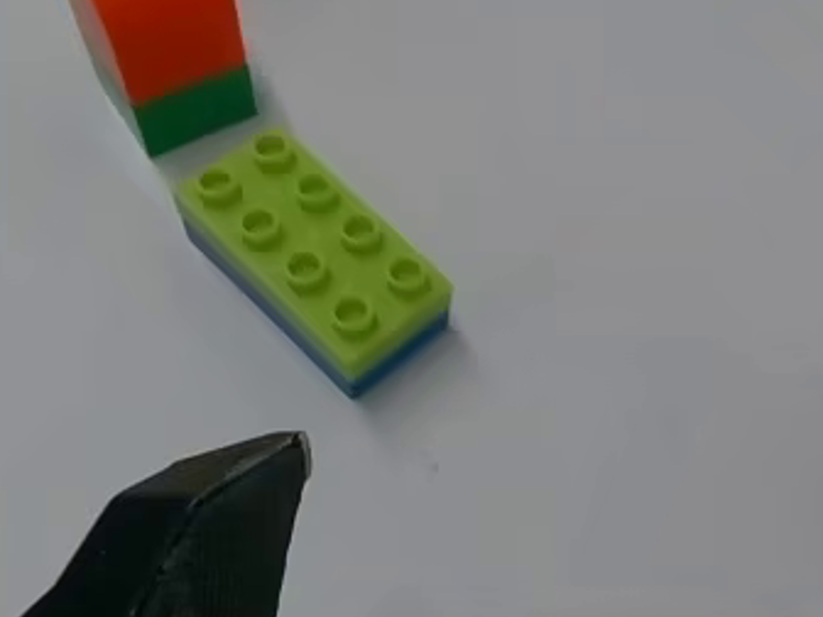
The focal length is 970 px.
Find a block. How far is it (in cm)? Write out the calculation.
Pixel: (341, 282)
Endpoints: (219, 162), (411, 350)
Size in the image = √((411 - 219)² + (350 - 162)²) = 269 px
Real size ≈ 6.3 cm
Distance from the camera = focal length · real size / size in the image = 970 · 6.3 / 269 = 22.7 cm
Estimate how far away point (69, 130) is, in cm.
25.2
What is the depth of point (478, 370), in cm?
23.6
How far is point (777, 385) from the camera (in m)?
0.243
